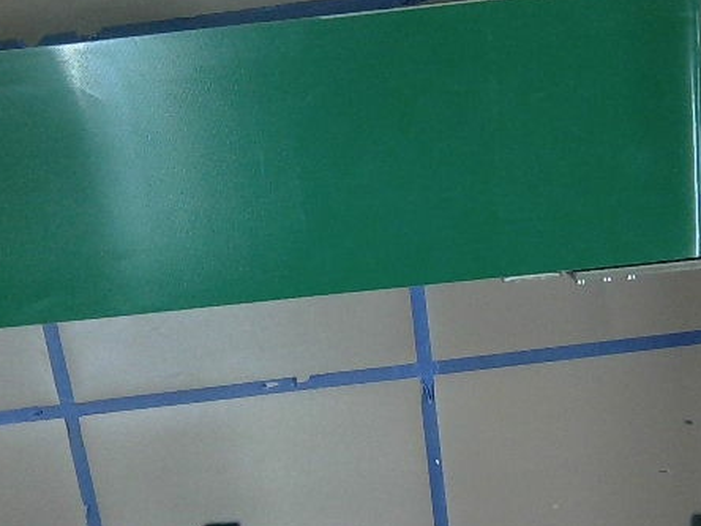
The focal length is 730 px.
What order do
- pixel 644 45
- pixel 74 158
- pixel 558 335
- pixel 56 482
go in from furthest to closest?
1. pixel 56 482
2. pixel 558 335
3. pixel 74 158
4. pixel 644 45

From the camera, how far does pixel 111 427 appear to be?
1.697ft

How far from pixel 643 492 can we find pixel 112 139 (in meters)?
0.41

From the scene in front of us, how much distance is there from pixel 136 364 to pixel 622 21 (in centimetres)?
37.0

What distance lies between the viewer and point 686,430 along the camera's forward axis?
19.25 inches

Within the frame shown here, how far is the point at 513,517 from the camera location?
51.1 centimetres

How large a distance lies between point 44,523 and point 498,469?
1.058 ft

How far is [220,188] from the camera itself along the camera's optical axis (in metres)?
0.41

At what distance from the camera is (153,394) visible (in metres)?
0.51

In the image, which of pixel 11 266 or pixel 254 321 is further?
pixel 254 321

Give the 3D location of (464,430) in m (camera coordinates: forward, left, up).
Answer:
(0.500, -0.079, -0.115)

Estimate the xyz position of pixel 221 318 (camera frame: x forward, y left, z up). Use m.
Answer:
(0.496, 0.085, -0.037)

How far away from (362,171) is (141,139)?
121 millimetres

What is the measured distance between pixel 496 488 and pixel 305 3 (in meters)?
0.35

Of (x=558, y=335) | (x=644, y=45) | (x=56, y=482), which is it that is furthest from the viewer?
(x=56, y=482)

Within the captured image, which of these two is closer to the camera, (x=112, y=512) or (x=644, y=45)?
(x=644, y=45)

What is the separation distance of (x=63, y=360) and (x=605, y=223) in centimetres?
36.2

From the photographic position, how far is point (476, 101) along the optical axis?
390 millimetres

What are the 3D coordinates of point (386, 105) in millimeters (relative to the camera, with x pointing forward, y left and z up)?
(394, -19, 85)

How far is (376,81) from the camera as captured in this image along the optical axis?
39.2 centimetres

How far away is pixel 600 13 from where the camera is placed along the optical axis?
0.38 metres

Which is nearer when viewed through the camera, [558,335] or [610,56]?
[610,56]

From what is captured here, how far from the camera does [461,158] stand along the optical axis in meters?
0.40
